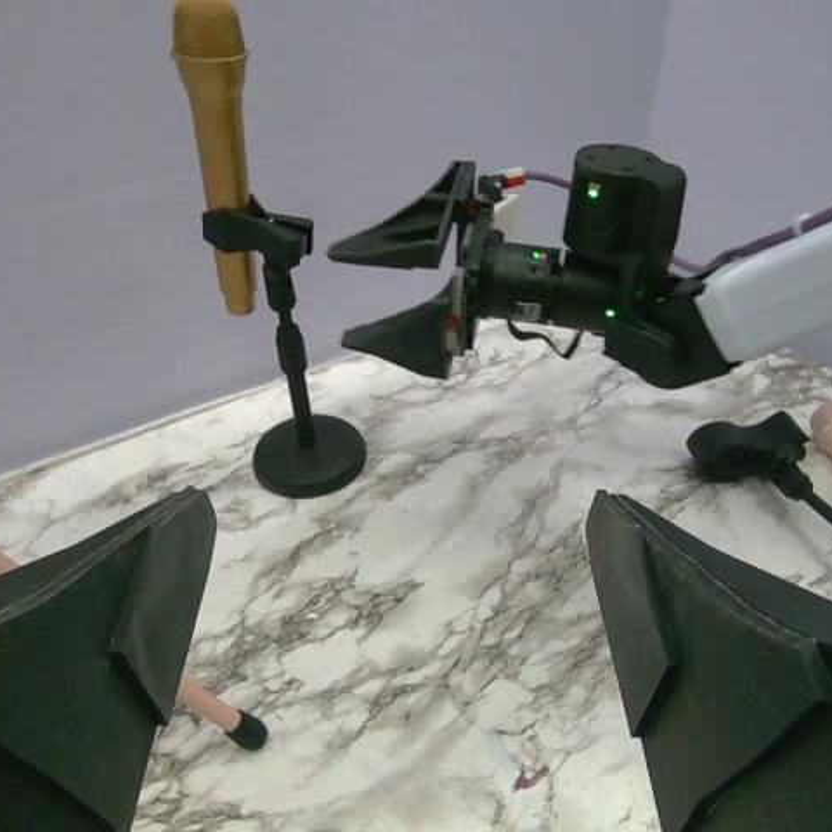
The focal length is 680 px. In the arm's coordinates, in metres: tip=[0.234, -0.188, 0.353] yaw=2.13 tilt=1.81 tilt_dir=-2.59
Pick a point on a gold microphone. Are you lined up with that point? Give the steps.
Gold microphone: pixel (210, 51)
Where the gripper would land if lowered straight down: below the image
Gap right in the image ~ -0.133 m
Gap up in the image ~ 0.381 m
Image right, in the arm's axes = (cos(yaw), sin(yaw)) = (cos(2.13), sin(2.13)) = (-0.531, 0.848)
Image up, in the arm's axes = (-sin(yaw), cos(yaw)) = (-0.848, -0.531)
Move = gap right * image right + gap up * image up = -0.133 * (-0.531, 0.848) + 0.381 * (-0.848, -0.531) = (-0.252, -0.315) m
Target = tip + move = (0.234, -0.188) + (-0.252, -0.315) = (-0.018, -0.503) m
Distance to move = sqrt((-0.252)**2 + (-0.315)**2) = 0.403 m
Lined up (within 0.02 m)? 0.403 >= 0.02, so no
